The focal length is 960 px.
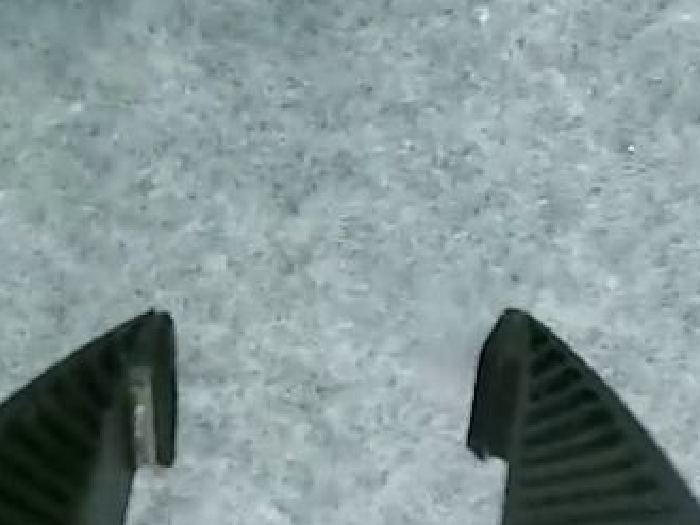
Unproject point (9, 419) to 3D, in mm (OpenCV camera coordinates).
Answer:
(-37, 17, 104)

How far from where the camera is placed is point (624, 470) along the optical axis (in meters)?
0.100

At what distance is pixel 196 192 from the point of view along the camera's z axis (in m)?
0.173

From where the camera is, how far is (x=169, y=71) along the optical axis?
0.165 m

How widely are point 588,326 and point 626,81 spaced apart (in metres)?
0.047

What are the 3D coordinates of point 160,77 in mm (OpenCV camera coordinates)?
(-33, -32, 165)

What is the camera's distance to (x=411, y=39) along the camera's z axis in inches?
6.61

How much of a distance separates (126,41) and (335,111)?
39mm

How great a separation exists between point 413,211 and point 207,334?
0.045 m

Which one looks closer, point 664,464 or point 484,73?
point 664,464

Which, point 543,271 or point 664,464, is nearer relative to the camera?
point 664,464

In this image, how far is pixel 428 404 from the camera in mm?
192

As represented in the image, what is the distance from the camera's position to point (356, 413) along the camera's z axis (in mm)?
191

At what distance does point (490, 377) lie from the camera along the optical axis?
12.2 centimetres

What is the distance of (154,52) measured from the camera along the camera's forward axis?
163mm

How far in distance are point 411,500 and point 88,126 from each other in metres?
0.097

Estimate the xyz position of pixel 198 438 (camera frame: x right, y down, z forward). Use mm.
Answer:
(-29, 34, 189)

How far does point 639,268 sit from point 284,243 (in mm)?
67

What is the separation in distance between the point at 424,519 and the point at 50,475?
4.56 inches

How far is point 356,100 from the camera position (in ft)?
0.559

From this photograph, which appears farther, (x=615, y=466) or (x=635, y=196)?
(x=635, y=196)
